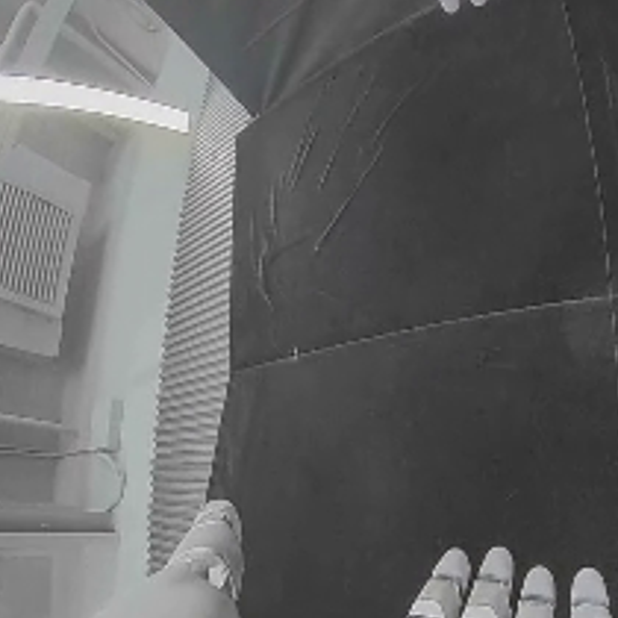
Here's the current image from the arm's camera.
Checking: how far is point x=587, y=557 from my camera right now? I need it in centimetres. about 50.8 centimetres
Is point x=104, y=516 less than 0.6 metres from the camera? no
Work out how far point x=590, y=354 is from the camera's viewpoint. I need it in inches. about 23.8 inches
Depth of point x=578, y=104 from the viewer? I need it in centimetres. about 70.7 centimetres
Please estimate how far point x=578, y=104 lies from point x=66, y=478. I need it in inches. about 90.4 inches
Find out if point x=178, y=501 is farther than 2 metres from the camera no
